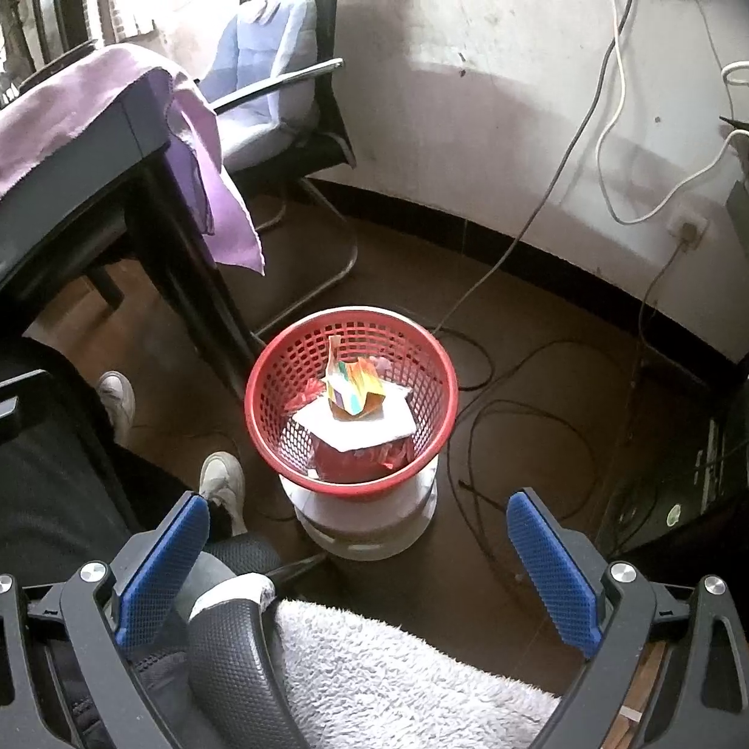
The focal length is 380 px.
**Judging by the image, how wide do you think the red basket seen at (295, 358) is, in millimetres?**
Around 208 mm, I'd say.

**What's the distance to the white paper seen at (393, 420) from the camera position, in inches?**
It's about 15.1 in away.

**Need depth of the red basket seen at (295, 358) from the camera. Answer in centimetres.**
Maybe 42.9 cm.

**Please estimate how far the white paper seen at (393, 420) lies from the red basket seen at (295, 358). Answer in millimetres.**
It comes to 136 mm.

